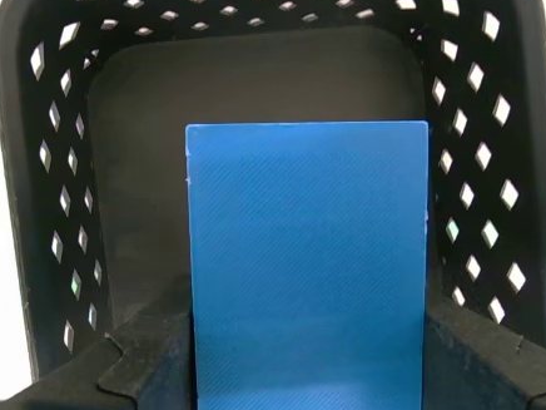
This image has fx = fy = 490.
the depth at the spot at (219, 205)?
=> Approximately 7.9 centimetres
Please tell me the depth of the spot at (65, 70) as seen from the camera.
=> Approximately 14.4 centimetres
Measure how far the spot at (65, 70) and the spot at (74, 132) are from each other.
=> Approximately 1.9 centimetres
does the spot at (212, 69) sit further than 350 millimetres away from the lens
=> No
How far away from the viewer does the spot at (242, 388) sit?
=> Approximately 8.3 centimetres
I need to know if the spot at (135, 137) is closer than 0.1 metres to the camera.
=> No
